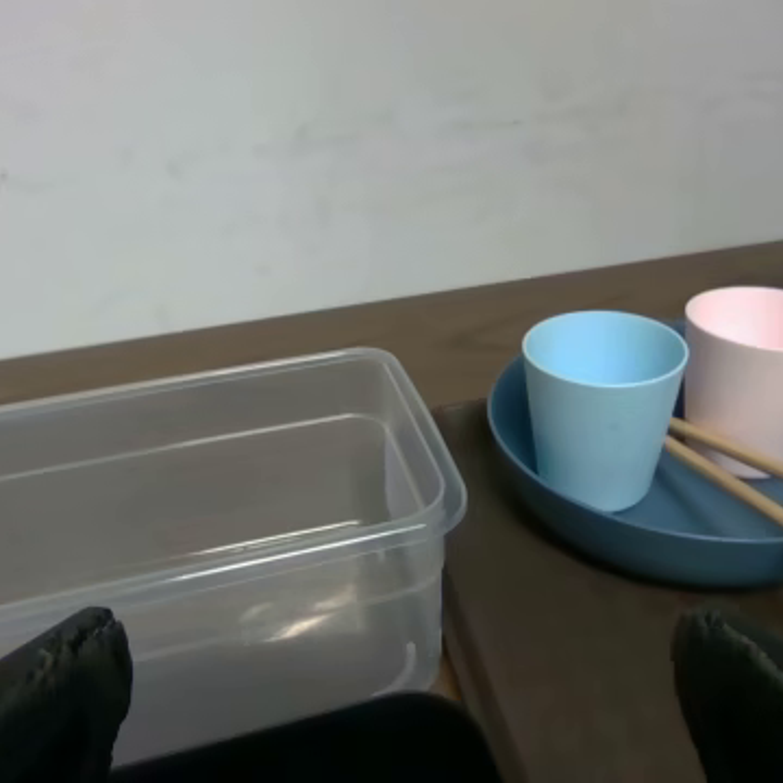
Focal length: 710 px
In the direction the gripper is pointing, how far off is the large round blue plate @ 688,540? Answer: 162 mm
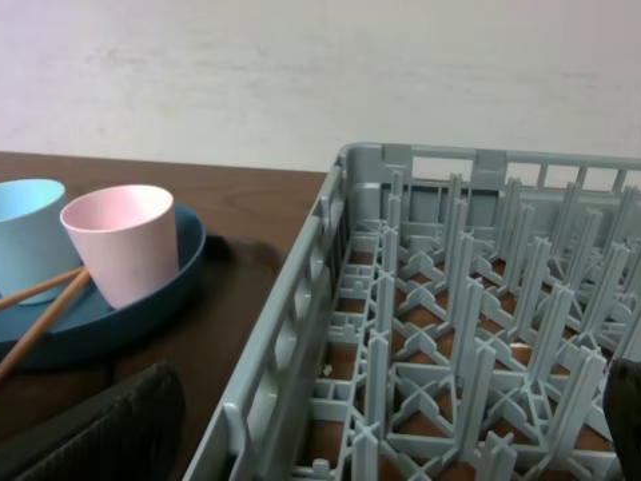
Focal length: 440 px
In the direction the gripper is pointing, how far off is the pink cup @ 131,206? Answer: 249 mm
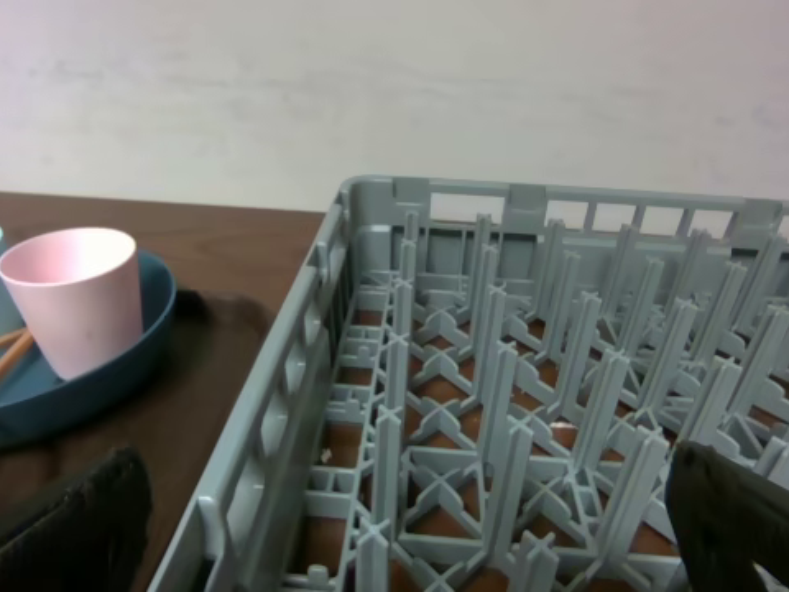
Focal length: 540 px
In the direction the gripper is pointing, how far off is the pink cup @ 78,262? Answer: 253 mm
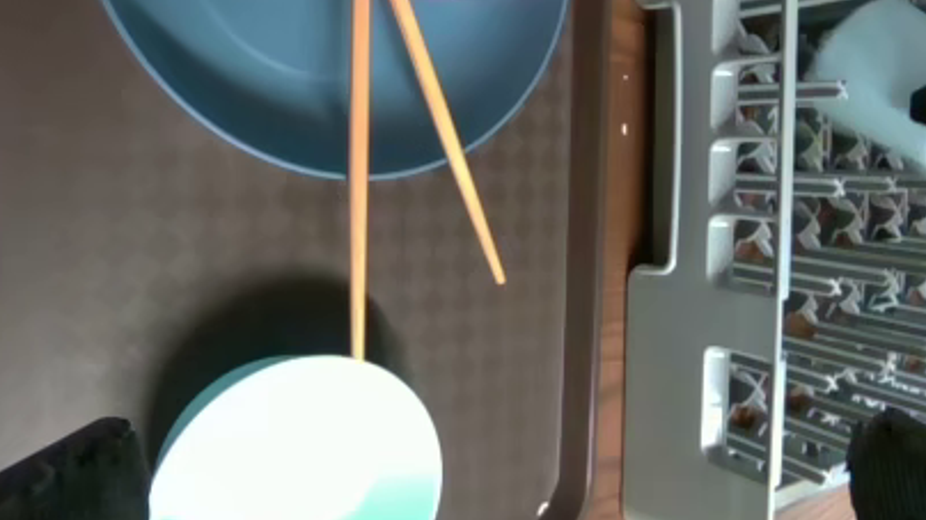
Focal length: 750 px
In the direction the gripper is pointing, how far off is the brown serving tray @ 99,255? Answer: 174 mm
